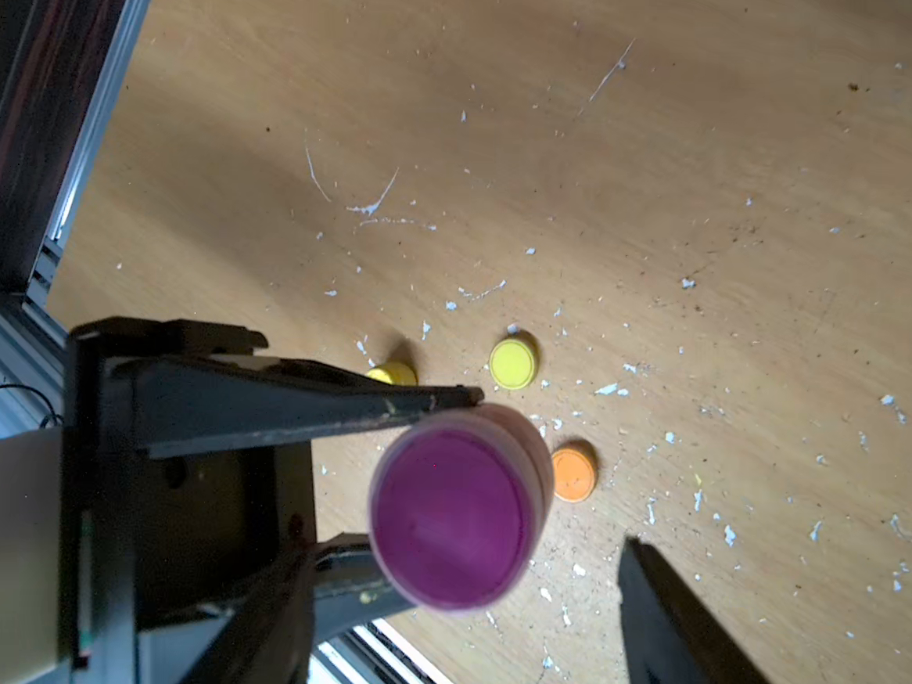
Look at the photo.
Q: What move do the gripper fingers need, in their own frame, to reach the lid?
A: The three-part move needed to put the fingertips on the lid is 0 cm to the left, 1 cm up and 0 cm forward.
